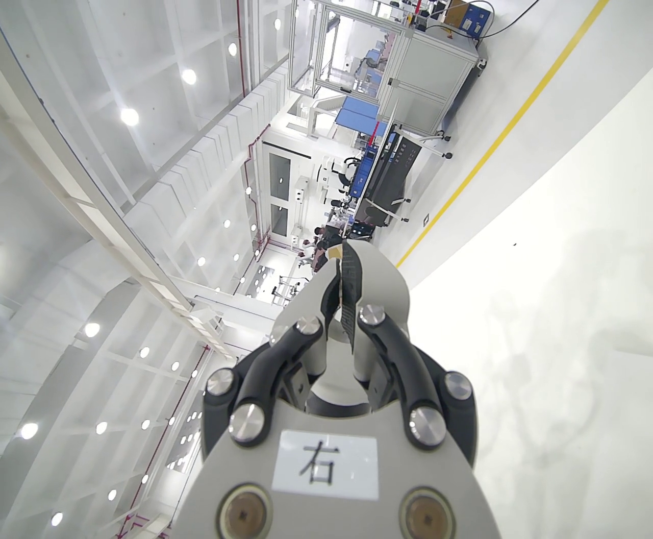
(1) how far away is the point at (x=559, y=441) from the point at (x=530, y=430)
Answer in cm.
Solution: 3.4 centimeters
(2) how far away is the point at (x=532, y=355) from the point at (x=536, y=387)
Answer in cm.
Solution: 3.5 centimeters
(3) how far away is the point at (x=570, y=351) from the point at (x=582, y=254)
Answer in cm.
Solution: 10.7 centimeters
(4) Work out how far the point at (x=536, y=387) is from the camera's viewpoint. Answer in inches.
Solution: 10.0 inches
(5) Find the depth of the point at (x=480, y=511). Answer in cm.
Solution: 5.2 centimeters
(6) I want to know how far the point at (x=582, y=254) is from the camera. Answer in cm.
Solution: 25.0 centimeters
